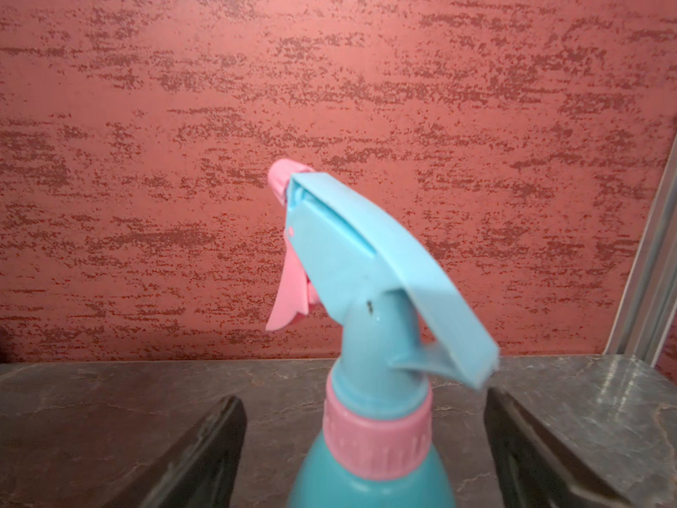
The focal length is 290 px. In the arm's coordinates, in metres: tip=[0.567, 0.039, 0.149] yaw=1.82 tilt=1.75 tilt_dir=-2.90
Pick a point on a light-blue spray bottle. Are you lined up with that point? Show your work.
Light-blue spray bottle: pixel (356, 272)
Where the gripper would land, going straight down: (363, 411)
Error right in the image ≈ -0.002 m
Error up in the image ≈ -0.010 m, ignoring height (the point only appears above the landing spot because of the viewpoint)
Image right, in the arm's axes = (cos(yaw), sin(yaw)) = (cos(1.82), sin(1.82)) = (-0.247, 0.969)
Image up, in the arm's axes = (-sin(yaw), cos(yaw)) = (-0.969, -0.247)
Move = error right × image right + error up × image up = -0.002 × (-0.247, 0.969) + (-0.010) × (-0.969, -0.247) = (0.010, 0.001) m
Target = tip + move = (0.567, 0.039) + (0.010, 0.001) = (0.577, 0.040) m
Length of the move = √(0.010² + 0.001²) = 0.010 m
Lined up (within 0.02 m)? 0.010 < 0.02, so yes
